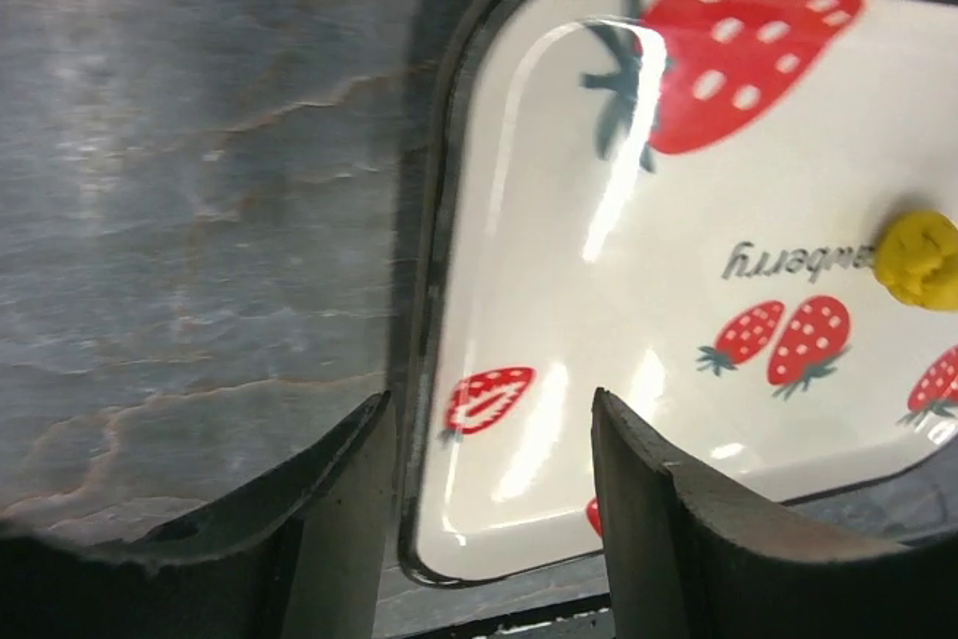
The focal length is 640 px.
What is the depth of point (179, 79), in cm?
14.5
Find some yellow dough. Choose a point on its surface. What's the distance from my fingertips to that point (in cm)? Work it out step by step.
Where the fingertips would meet: pixel (494, 405), depth ≈ 14.9 cm
Yellow dough: pixel (920, 265), depth ≈ 24.2 cm
Ahead = object depth − fingertip depth = 24.2 − 14.9 = 9.3 cm
Right of the fingertips ≈ 16.3 cm
Down from the fingertips ≈ -4.2 cm
Straight-line distance = √(ahead² + right² + down²) = √(9.3² + 16.3² + (-4.2)²) = 19.2 cm
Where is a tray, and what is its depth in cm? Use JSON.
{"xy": [710, 120], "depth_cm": 19.9}
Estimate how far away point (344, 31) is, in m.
0.151
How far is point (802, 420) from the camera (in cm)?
33.9
